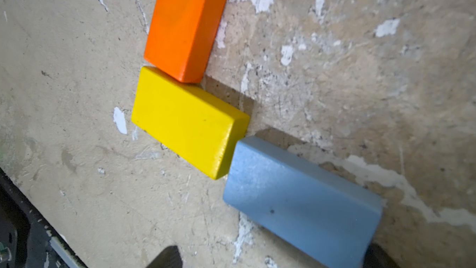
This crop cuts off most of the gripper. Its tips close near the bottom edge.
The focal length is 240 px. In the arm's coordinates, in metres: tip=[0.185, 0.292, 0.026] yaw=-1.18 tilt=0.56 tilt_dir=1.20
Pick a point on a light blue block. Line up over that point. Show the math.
Light blue block: pixel (302, 206)
Where the gripper would land: (287, 235)
Error right in the picture ≈ 0.011 m
Error up in the picture ≈ 0.021 m
Picture right, in the arm's axes = (cos(yaw), sin(yaw)) = (cos(-1.18), sin(-1.18)) = (0.381, -0.925)
Picture up, in the arm's axes = (-sin(yaw), cos(yaw)) = (0.925, 0.381)
Move = error right · picture right + error up · picture up = 0.011 · (0.381, -0.925) + 0.021 · (0.925, 0.381) = (0.024, -0.002) m
Goal = tip + move = (0.185, 0.292) + (0.024, -0.002) = (0.209, 0.290) m
Distance to move = √(0.024² + (-0.002)²) = 0.024 m
Lined up before the move (within 0.02 m)? 0.024 ≥ 0.02, so no
